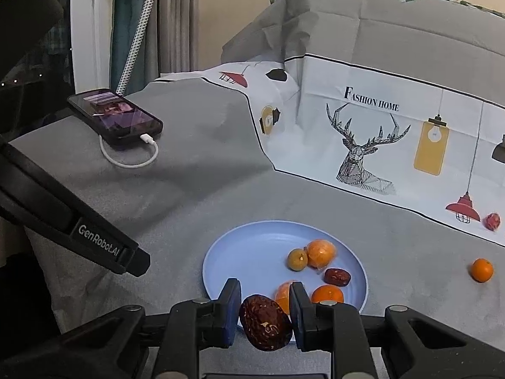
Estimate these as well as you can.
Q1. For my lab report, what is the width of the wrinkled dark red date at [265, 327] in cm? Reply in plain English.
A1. The estimated width of the wrinkled dark red date at [265, 327] is 1.8 cm.

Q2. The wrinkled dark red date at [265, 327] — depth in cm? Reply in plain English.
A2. Along the camera's viewing axis, the wrinkled dark red date at [265, 327] is 11.9 cm out.

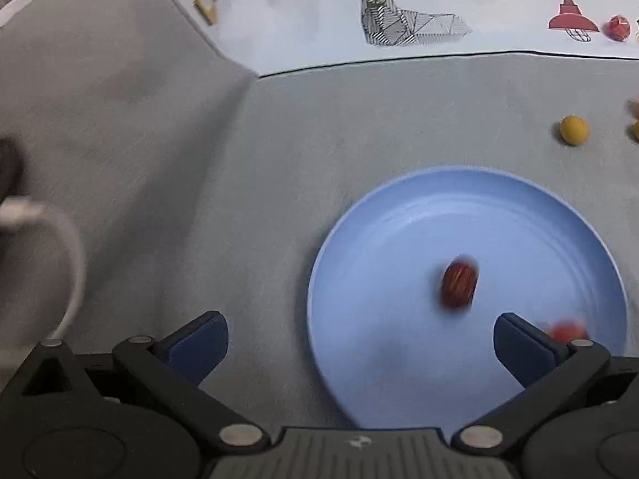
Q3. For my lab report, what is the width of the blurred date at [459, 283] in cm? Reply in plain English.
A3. The estimated width of the blurred date at [459, 283] is 2.3 cm.

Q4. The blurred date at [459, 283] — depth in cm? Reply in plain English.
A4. Along the camera's viewing axis, the blurred date at [459, 283] is 23.7 cm out.

